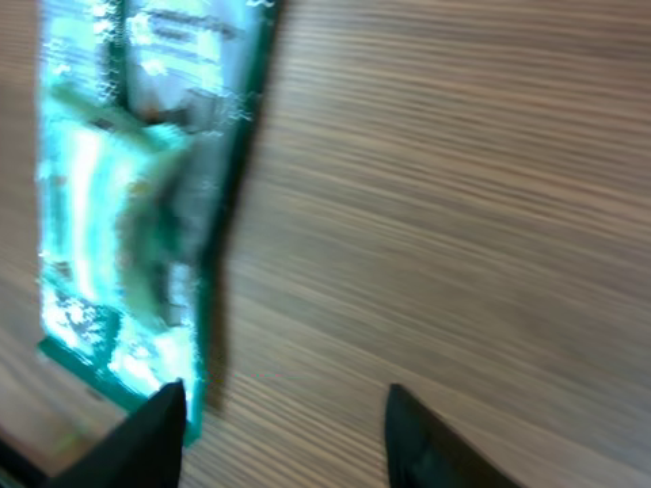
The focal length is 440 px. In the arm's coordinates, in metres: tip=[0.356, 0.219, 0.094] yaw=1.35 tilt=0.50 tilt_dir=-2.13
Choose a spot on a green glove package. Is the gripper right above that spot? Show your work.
Green glove package: pixel (155, 63)
Going straight down, the gripper lands at: (401, 267)
Gap right in the image ~ -0.112 m
Gap up in the image ~ 0.085 m
Image right, in the arm's axes = (cos(yaw), sin(yaw)) = (cos(1.35), sin(1.35)) = (0.219, 0.976)
Image up, in the arm's axes = (-sin(yaw), cos(yaw)) = (-0.976, 0.219)
Move = gap right * image right + gap up * image up = -0.112 * (0.219, 0.976) + 0.085 * (-0.976, 0.219) = (-0.107, -0.091) m
Goal = tip + move = (0.356, 0.219) + (-0.107, -0.091) = (0.249, 0.128) m
Distance to move = sqrt((-0.107)**2 + (-0.091)**2) = 0.140 m
Lined up (within 0.02 m)? 0.140 >= 0.02, so no
